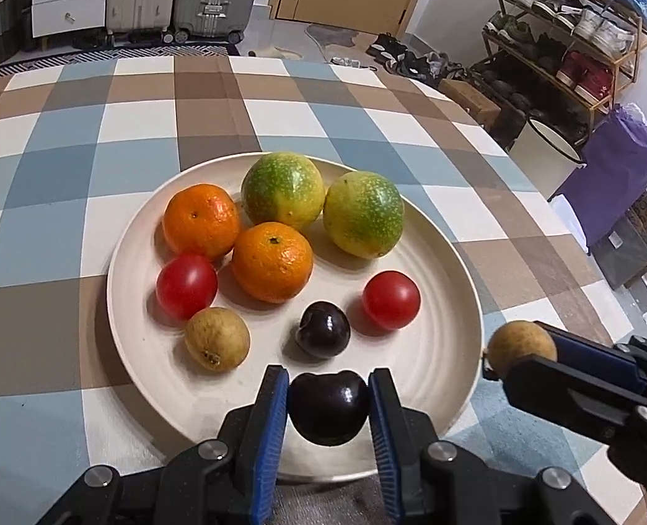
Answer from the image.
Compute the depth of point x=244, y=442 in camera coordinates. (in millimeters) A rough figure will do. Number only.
86
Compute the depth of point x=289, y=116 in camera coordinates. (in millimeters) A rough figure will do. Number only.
340
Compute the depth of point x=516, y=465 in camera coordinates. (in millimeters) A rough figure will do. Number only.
178
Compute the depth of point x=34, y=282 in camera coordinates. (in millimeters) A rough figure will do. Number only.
169
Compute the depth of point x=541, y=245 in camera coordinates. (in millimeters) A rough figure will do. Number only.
330
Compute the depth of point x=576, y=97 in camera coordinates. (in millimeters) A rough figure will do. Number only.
1125
